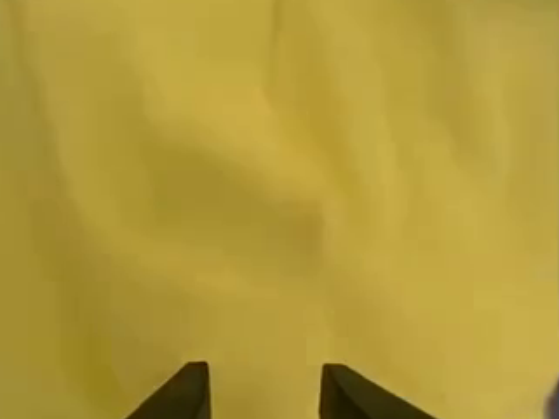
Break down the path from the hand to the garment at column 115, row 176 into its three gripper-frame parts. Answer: left by 36 millimetres, then up by 36 millimetres, then forward by 36 millimetres
